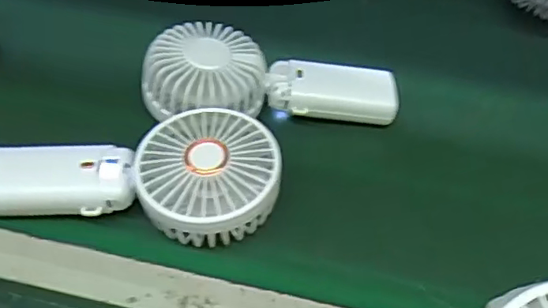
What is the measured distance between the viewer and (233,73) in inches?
15.82

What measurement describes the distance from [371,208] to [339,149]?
0.051 metres

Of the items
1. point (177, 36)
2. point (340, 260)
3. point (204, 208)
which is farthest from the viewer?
point (177, 36)

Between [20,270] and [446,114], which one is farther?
[446,114]

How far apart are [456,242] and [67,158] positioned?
10.21 inches

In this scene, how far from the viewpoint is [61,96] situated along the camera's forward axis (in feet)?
1.520

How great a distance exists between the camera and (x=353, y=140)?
0.431 meters

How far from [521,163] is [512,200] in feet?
0.113

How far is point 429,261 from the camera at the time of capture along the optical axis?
37.9 centimetres

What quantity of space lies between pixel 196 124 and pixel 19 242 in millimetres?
128

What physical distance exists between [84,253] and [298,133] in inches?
6.75

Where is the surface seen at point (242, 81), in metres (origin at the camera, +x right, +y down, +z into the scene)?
(-0.022, -0.050, 0.402)

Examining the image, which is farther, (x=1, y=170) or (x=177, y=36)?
(x=177, y=36)

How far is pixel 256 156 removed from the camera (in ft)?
1.172

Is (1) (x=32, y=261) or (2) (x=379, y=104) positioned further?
(2) (x=379, y=104)

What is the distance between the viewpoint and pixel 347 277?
1.191 feet

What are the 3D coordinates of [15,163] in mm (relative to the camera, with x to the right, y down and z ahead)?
(-162, 6, 361)

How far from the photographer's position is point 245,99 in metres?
0.403

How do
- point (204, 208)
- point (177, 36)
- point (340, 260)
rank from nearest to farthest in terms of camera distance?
point (204, 208) < point (340, 260) < point (177, 36)

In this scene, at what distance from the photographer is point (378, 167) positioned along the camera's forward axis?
0.419 metres

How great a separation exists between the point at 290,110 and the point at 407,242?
0.123 meters

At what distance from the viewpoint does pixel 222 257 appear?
35.5 centimetres

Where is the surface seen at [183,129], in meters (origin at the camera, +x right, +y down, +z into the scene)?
(-0.058, -0.015, 0.371)
